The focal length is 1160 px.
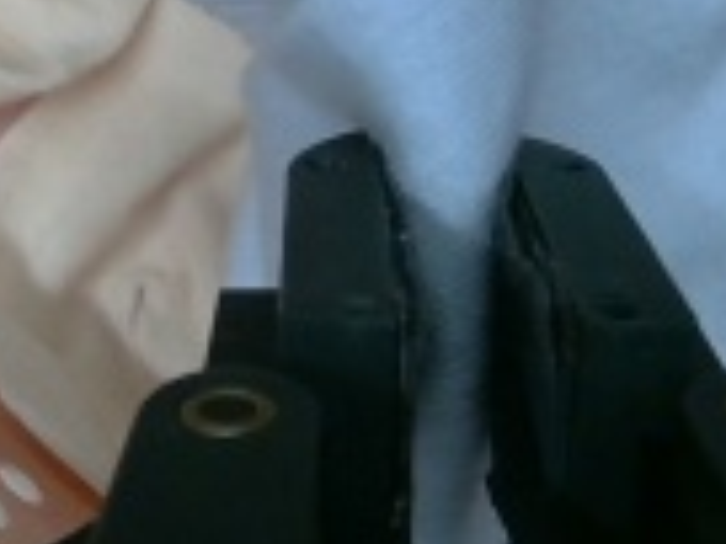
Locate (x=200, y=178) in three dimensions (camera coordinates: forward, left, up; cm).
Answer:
(19.1, 2.7, 1.6)

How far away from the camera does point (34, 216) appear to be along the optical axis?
18.7cm

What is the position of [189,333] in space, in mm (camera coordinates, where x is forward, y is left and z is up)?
(190, 28, -10)

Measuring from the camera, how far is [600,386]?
76 mm

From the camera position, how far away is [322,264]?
0.081m

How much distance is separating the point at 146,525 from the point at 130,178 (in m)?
0.133

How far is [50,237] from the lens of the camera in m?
0.187

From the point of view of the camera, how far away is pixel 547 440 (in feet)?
0.264

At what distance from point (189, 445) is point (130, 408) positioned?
0.411 feet

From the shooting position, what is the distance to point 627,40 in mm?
95

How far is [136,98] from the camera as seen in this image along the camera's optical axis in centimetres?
18.9

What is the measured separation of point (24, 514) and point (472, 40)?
0.110m

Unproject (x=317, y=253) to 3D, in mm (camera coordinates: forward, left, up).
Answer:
(82, 3, 1)

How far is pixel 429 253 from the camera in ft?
0.303

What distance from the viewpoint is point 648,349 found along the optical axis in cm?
7.4
